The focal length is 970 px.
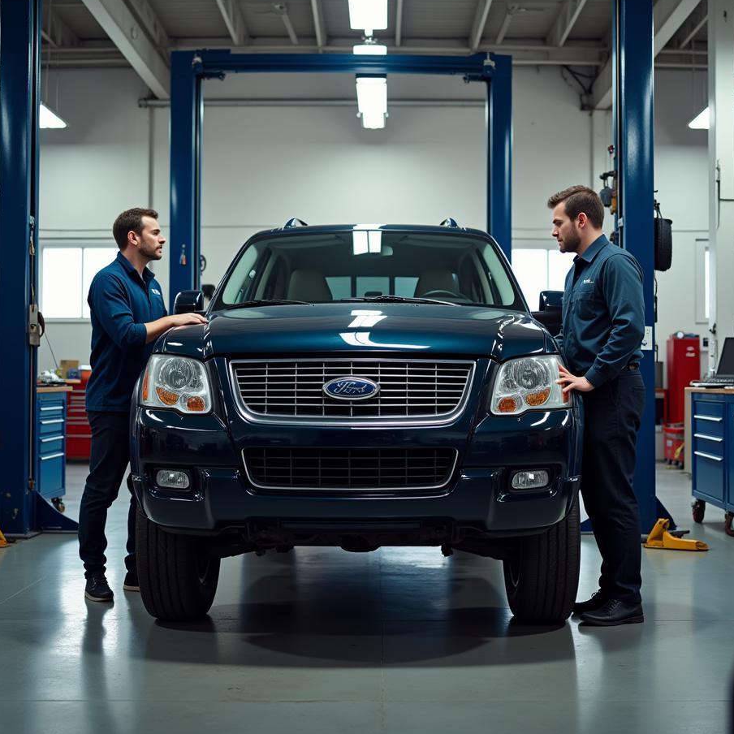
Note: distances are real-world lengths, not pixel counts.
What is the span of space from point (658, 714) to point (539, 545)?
2.72 feet

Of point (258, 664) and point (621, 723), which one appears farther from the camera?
point (258, 664)

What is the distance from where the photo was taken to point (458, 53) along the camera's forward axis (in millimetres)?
15074

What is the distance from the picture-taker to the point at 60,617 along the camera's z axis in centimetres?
391

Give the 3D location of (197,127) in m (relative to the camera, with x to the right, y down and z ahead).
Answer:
(-1.33, -1.87, 7.62)

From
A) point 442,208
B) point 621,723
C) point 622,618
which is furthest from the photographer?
point 442,208

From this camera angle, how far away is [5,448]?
577cm

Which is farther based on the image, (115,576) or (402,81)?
(402,81)

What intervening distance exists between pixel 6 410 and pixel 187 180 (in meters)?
2.56

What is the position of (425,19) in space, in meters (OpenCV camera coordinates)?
(0.89, -5.23, 14.60)

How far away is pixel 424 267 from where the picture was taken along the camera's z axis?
14.3 feet

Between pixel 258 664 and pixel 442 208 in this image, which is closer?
pixel 258 664

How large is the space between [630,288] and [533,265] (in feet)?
40.8

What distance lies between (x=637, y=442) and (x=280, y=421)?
10.7ft

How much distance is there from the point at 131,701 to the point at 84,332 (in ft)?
44.6

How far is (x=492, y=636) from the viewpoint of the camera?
3.55m

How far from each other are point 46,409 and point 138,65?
28.6ft

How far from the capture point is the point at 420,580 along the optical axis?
4.63 metres

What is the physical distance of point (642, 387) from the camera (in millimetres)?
3728

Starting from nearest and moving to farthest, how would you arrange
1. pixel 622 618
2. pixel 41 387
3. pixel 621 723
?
1. pixel 621 723
2. pixel 622 618
3. pixel 41 387

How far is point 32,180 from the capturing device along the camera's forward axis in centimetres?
588

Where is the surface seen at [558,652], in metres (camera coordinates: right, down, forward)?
(0.66, 0.98, 3.35)

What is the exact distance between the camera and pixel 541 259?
624 inches
